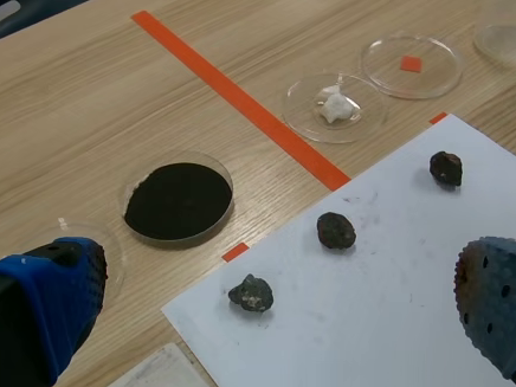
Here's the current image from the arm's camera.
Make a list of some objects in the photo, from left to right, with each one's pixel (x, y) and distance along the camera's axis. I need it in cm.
petri dish: [60, 226], 36.0 cm
black powder: [178, 201], 36.2 cm
dark rock: [253, 294], 30.0 cm
petri dish: [303, 103], 41.7 cm
dark rock: [335, 231], 32.4 cm
white cotton piece: [336, 107], 39.3 cm
petri dish: [401, 65], 43.8 cm
small orange square: [408, 63], 43.9 cm
dark rock: [445, 168], 34.8 cm

